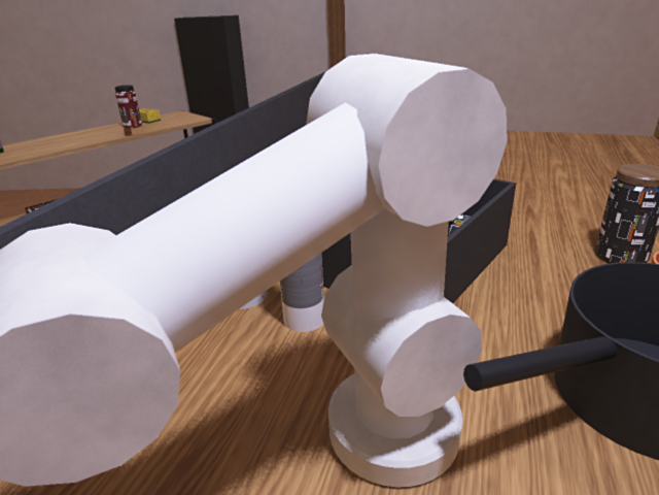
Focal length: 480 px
(1) How distant is the spot at (x=577, y=410) from the jar near (x=630, y=216)?
A) 38.0 centimetres B) 25.5 centimetres
Solution: A
(2) 34 centimetres: is the jar near (x=630, y=216) farther than that from the camera?
A) No B) Yes
Solution: B
(3) ok so the spot at (x=508, y=222) and the spot at (x=646, y=415), which one is further away from the camera in this shot
A) the spot at (x=646, y=415) B) the spot at (x=508, y=222)
Solution: B
(4) Measure the spot at (x=551, y=335) to the spot at (x=508, y=222), straight line.
A) 25.6 centimetres B) 121.2 centimetres C) 55.7 centimetres D) 11.7 centimetres
Solution: A
(5) How far away from the viewer does the spot at (x=584, y=356) sit?
A) 25.3 centimetres B) 74.1 centimetres C) 43.3 centimetres
Solution: C
(6) How far is the spot at (x=577, y=410) from me, looking through this camera?
A) 52.0 centimetres B) 33.0 centimetres C) 82.1 centimetres
Solution: A
